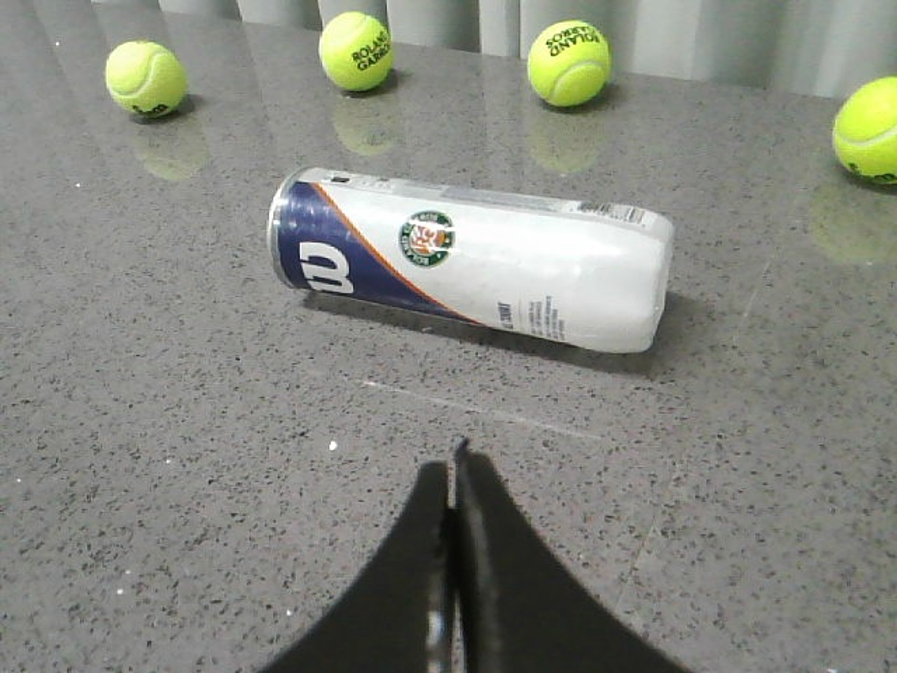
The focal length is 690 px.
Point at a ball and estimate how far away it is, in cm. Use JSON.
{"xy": [568, 62], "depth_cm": 55.1}
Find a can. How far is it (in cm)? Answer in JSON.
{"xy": [555, 269], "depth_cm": 32.5}
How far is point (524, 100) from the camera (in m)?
0.618
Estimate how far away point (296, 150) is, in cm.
58.2
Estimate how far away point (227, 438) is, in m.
0.341
